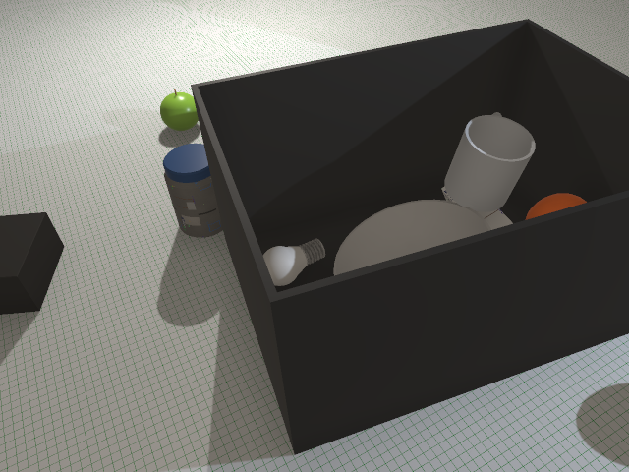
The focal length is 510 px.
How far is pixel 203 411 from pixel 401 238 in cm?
30.2

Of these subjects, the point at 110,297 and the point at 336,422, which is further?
the point at 110,297

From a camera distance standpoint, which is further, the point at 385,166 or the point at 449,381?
the point at 385,166

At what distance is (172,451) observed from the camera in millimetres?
473

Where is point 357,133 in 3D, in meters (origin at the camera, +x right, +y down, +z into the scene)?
(0.052, -0.125, 0.623)

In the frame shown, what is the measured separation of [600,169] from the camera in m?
0.551

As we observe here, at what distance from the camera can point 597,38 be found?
1.059 m

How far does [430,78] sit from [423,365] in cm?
34.5

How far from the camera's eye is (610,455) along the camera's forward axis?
454mm

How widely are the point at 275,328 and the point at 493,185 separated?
1.083 feet

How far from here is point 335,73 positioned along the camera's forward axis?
1.836ft

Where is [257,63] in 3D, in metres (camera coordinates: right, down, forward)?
(-0.117, -0.350, 1.041)

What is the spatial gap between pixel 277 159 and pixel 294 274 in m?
0.138

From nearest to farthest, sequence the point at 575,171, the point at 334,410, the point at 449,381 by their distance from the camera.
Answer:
the point at 334,410, the point at 449,381, the point at 575,171

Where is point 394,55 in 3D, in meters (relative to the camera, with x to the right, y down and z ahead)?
(0.089, -0.200, 0.570)

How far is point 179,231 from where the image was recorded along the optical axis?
2.257 ft

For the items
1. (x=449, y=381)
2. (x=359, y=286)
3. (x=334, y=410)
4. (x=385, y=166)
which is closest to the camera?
(x=359, y=286)

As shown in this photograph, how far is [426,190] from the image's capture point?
725 mm

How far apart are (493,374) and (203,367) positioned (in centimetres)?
29.1

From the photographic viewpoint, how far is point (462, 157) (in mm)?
558

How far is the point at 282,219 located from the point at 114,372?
0.272 meters

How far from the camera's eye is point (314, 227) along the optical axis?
0.678 meters

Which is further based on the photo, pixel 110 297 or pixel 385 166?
pixel 385 166
